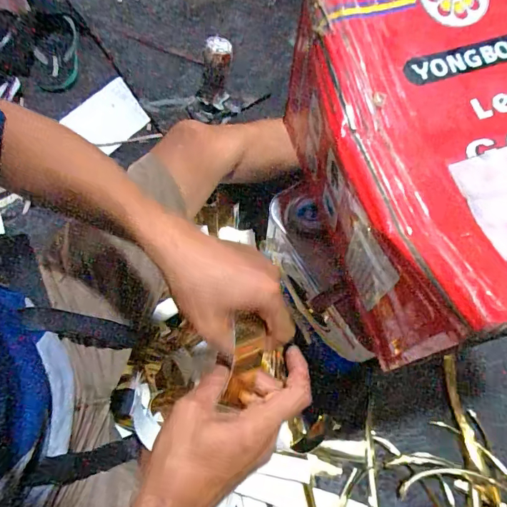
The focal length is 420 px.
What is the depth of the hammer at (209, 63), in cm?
86.6
